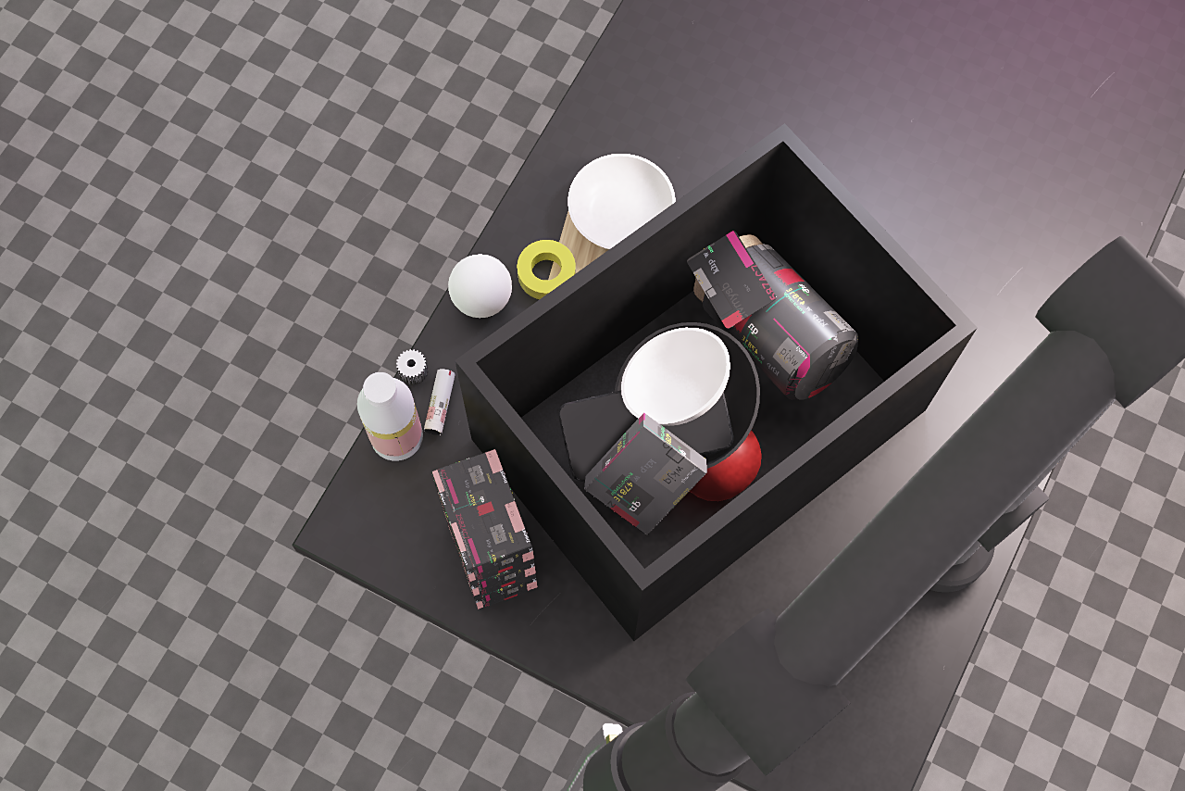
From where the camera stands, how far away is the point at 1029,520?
153.9 centimetres

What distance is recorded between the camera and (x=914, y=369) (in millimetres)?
1356

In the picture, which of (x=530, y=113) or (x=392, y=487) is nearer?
(x=392, y=487)

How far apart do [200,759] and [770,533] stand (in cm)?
114.3

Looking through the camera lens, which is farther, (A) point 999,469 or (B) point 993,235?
(B) point 993,235

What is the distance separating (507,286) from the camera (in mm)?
1572

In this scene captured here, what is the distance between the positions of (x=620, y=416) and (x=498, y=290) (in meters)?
0.215

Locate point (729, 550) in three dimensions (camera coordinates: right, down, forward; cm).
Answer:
(12.6, 14.3, 143.7)

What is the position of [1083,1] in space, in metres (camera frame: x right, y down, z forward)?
(0.551, -0.442, 1.744)

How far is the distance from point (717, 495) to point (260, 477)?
1.148 metres

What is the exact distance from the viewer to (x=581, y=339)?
150.0 centimetres

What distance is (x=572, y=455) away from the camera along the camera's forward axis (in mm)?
1434

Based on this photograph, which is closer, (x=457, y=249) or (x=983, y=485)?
(x=983, y=485)

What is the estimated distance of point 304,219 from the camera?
2.593m

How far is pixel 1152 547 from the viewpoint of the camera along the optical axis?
7.906 feet

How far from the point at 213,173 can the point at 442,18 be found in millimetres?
485

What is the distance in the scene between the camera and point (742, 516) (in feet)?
4.358
